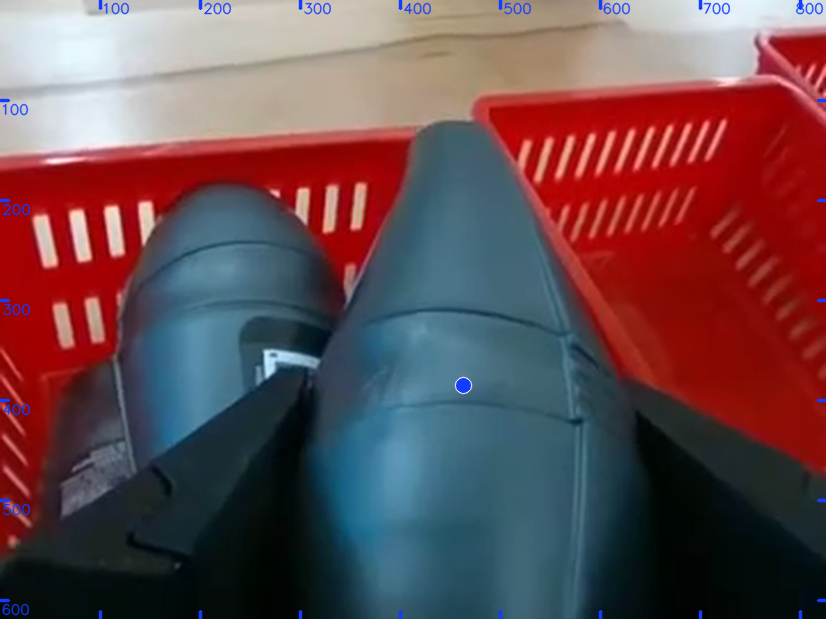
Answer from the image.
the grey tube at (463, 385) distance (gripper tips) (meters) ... 0.030
